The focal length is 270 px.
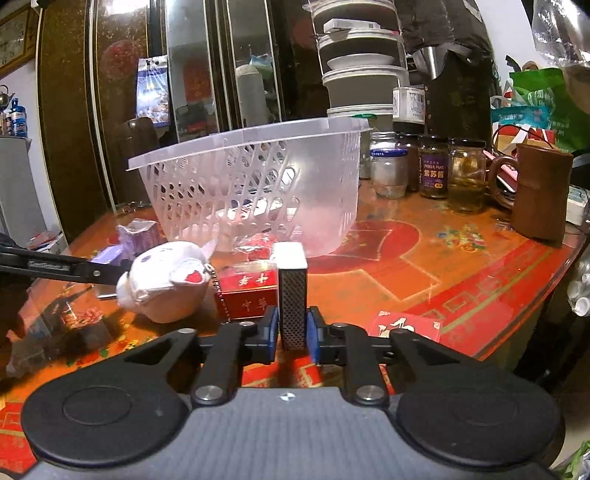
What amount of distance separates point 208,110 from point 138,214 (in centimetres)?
79.1

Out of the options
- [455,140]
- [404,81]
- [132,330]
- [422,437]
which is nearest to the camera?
[422,437]

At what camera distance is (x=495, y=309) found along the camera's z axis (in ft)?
0.53

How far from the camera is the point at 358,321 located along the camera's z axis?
0.594 feet

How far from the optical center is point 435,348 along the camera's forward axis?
0.248ft

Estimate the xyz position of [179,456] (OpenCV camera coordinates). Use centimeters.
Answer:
(-2.0, 3.8, 3.6)

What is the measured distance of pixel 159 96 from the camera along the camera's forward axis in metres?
0.95

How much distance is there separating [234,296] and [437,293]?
0.15 m

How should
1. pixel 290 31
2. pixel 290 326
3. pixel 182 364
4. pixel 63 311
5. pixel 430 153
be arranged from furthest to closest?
pixel 290 31
pixel 430 153
pixel 63 311
pixel 290 326
pixel 182 364

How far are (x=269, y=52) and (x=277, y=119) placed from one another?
36.7 centimetres

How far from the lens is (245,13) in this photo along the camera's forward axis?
3.233 feet

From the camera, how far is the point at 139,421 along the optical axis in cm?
4.1

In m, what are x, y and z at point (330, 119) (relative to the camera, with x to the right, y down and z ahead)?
(0.030, -0.098, 0.194)

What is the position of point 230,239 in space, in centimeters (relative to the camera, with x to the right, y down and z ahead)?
(-6.7, -0.8, 29.1)

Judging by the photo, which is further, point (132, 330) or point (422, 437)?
point (132, 330)

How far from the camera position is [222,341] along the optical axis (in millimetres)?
83

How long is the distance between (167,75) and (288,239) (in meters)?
1.16

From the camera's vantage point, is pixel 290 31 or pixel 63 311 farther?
pixel 290 31

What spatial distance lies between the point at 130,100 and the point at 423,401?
135.2 centimetres

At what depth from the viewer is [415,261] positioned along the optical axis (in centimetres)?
24.0

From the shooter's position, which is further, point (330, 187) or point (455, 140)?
point (455, 140)

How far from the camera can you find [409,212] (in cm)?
35.7

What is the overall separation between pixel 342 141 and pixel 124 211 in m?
0.66
